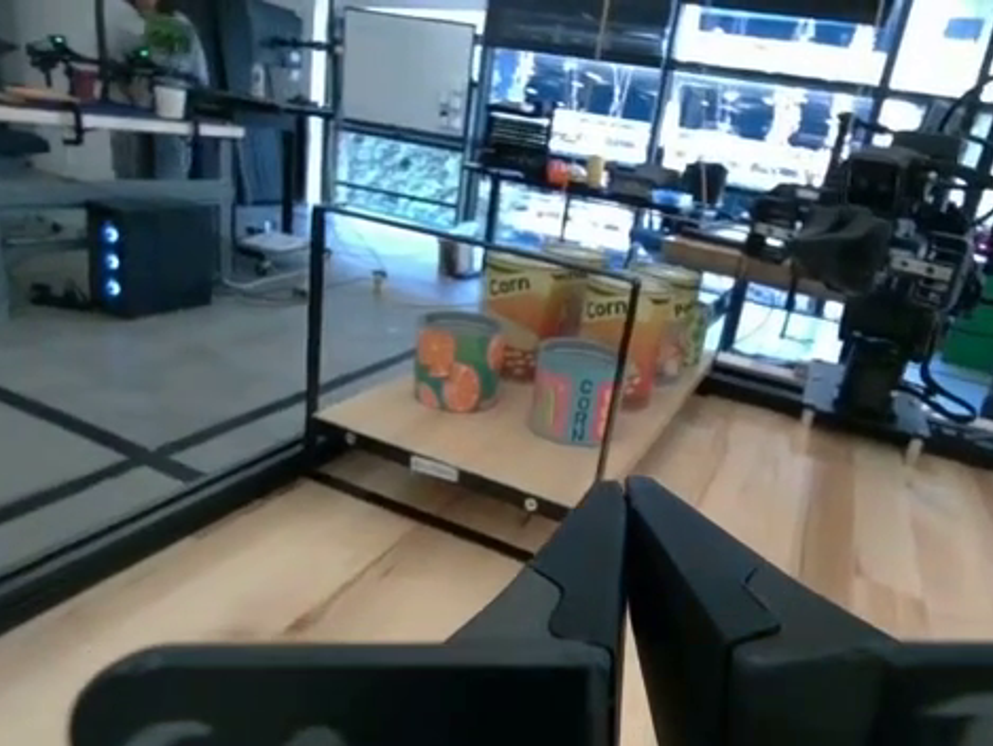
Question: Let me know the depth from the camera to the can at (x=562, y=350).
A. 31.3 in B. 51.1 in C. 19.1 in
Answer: C

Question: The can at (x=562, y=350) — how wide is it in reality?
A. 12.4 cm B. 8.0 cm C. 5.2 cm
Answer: C

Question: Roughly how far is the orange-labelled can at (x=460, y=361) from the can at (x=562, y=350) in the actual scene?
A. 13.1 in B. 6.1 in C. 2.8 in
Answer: C

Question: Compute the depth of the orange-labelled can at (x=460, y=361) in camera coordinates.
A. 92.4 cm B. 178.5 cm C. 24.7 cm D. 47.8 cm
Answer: D

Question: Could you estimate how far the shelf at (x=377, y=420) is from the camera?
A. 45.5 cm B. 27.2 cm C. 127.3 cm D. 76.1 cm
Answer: A

